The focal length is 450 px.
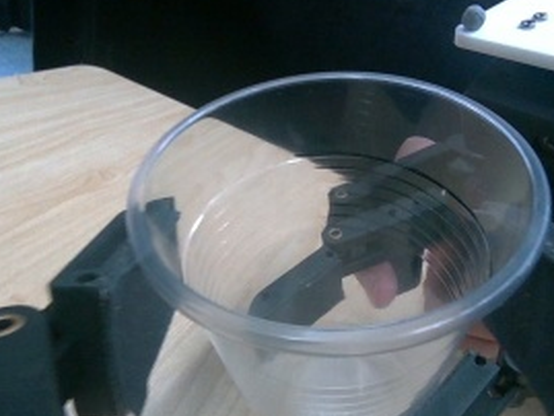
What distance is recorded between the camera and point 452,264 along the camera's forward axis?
108 millimetres

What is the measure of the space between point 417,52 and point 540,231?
106.3cm

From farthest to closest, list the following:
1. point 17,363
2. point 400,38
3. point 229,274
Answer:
point 400,38 → point 229,274 → point 17,363

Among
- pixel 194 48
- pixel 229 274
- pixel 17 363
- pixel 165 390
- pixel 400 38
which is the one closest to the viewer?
pixel 17 363

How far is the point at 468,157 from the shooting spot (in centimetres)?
9.6

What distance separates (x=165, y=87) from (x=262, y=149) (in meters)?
1.28

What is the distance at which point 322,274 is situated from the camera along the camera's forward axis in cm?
14.6

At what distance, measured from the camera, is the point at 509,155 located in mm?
84

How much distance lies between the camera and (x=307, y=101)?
123mm

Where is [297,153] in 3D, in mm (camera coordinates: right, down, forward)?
(6, -16, 134)

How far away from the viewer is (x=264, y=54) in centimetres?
117.8

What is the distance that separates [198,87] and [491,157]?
1.27m

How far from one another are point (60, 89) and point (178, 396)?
381mm

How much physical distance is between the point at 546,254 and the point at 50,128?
1.361 feet

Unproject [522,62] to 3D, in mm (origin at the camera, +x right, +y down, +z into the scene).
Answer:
(86, -51, 156)

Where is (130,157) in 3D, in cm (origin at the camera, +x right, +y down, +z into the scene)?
(-12.8, -4.4, 39.4)

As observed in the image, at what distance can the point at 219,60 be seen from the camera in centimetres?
123.2

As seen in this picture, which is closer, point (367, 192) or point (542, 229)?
point (542, 229)

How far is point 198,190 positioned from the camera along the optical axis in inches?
4.34

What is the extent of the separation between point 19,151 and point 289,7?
905mm

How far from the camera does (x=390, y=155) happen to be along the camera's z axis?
12.4 cm

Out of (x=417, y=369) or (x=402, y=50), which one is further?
(x=402, y=50)

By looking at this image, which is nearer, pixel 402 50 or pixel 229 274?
pixel 229 274
